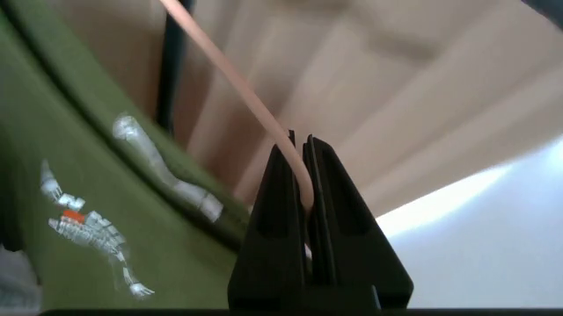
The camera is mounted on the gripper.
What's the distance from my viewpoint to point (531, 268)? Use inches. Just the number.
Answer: 24.8
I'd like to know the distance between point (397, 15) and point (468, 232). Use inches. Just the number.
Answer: 24.9
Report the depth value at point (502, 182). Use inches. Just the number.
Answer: 28.0
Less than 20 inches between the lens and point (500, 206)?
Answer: No
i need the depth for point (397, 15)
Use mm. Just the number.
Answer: 426
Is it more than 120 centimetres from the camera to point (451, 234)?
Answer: No
